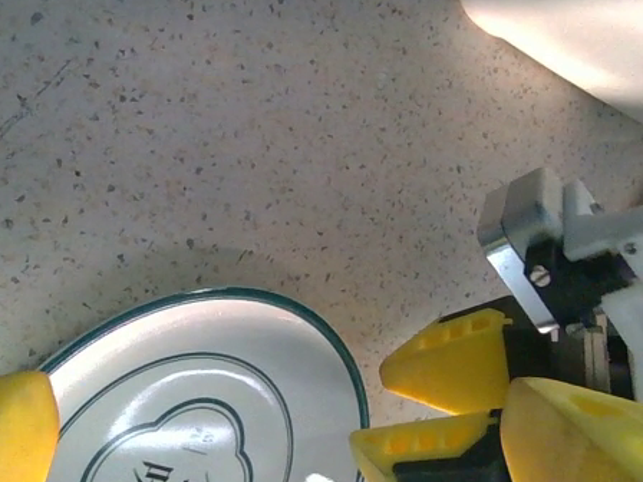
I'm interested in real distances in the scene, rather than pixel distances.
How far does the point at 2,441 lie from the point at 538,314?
0.482ft

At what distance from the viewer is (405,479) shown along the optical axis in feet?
0.640

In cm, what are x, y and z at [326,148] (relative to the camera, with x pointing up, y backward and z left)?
(4.1, -24.7, -0.2)

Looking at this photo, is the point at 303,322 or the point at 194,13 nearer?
the point at 194,13

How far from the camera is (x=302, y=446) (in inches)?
10.48

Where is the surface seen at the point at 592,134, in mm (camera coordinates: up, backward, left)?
(70, -372, -174)

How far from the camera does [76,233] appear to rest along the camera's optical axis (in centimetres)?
18.9

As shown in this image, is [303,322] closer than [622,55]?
Yes

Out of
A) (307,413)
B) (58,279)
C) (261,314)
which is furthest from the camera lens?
(307,413)

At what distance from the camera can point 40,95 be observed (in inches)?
6.78

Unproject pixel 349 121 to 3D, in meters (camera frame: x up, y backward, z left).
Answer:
(0.054, -0.251, -0.012)

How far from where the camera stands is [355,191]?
0.262 meters

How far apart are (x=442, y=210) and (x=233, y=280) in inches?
4.96

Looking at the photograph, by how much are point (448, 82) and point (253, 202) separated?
0.125 metres

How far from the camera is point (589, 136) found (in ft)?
1.215

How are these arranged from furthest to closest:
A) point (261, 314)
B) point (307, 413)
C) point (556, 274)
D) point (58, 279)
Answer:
point (307, 413) > point (261, 314) > point (58, 279) > point (556, 274)

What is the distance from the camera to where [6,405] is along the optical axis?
0.077m

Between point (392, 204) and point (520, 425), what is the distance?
19.1cm

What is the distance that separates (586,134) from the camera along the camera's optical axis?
0.368 meters

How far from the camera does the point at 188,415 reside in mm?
225

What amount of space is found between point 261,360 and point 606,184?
28.1cm

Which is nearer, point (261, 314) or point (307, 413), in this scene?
point (261, 314)
